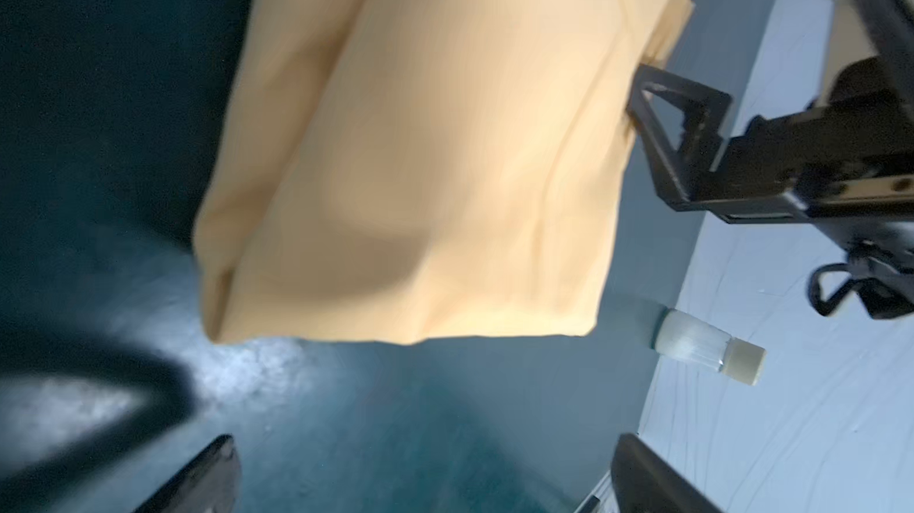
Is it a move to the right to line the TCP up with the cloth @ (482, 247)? yes
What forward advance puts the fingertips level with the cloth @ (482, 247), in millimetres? It's 54 mm.
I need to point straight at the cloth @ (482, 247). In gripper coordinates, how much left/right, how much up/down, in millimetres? You'd move 21 mm right and 27 mm up.
